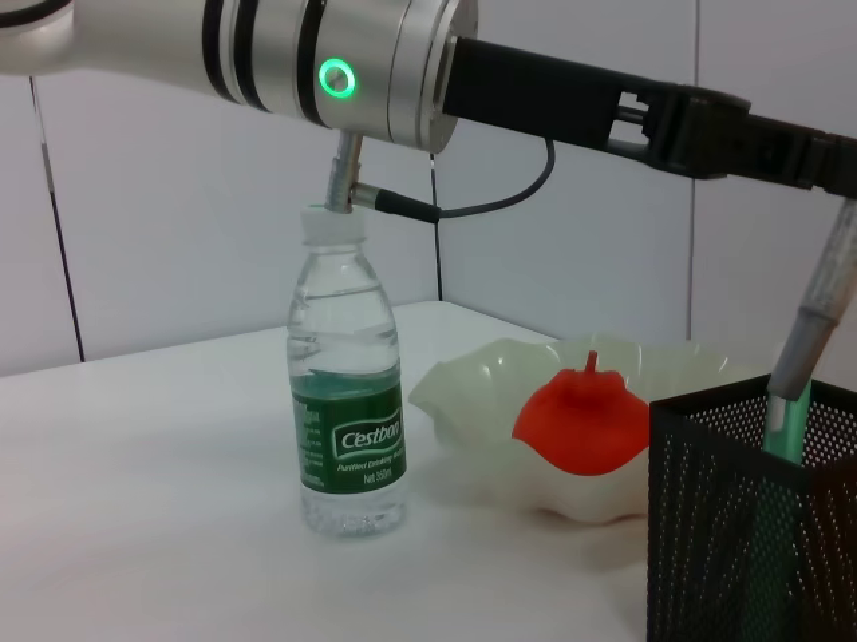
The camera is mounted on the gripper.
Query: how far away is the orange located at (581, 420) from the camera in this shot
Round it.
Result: approx. 45 cm
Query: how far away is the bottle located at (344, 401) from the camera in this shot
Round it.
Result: approx. 41 cm
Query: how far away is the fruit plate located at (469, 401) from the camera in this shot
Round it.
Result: approx. 54 cm
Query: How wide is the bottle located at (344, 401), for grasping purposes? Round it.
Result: approx. 6 cm
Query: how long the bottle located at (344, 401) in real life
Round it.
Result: approx. 17 cm
